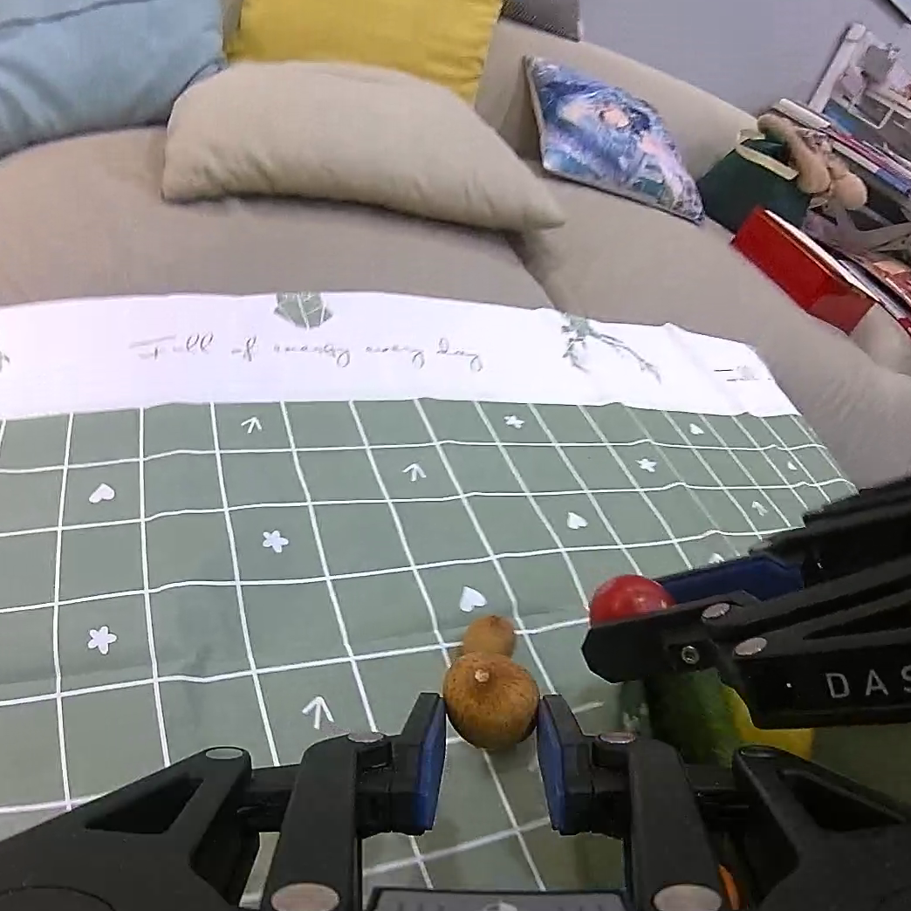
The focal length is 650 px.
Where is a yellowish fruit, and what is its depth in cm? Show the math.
Position in the image: (488, 692)
Endpoints: (479, 747), (497, 654)
Apparent size = sqrt((497 - 479)^2 + (747 - 654)^2) = 95 px
Physical size: about 2.3 cm
Distance = focal length * physical size / apparent size = 650 * 2.3 / 95 = 15.7 cm
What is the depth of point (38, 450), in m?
0.31
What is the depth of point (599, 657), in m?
0.19
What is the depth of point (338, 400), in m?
0.43
